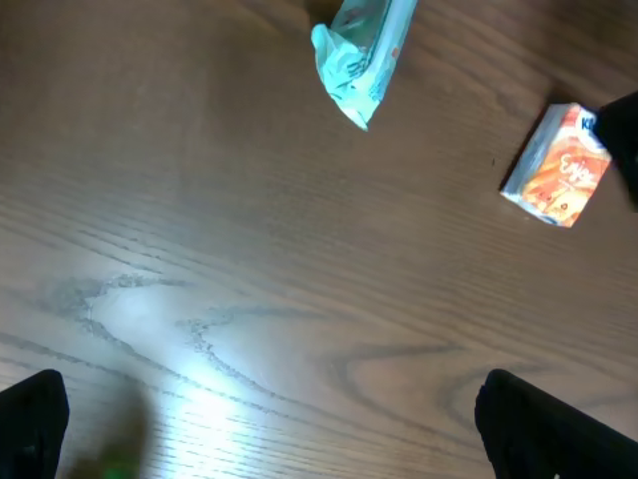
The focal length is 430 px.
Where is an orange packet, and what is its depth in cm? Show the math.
Pixel: (564, 161)
Endpoints: (534, 214), (592, 114)
Span in pixels = √((592 - 534)² + (214 - 114)²) = 116 px
Real span ≈ 7.8 cm
Depth = focal length · real span / span in pixels = 430 · 7.8 / 116 = 28.9 cm
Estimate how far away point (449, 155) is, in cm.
31.7
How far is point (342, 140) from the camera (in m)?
0.305
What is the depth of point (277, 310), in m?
0.322
